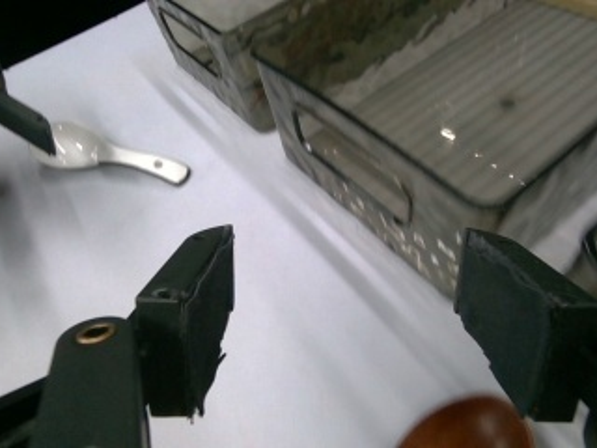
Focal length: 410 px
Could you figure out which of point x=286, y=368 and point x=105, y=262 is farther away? Point x=105, y=262 sits farther back.
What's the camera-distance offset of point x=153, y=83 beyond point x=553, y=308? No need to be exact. 297 millimetres.
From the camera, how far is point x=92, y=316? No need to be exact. Its depth is about 229 millimetres.
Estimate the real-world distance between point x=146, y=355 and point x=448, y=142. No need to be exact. Close to 227 millimetres.
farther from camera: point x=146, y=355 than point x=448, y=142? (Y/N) N
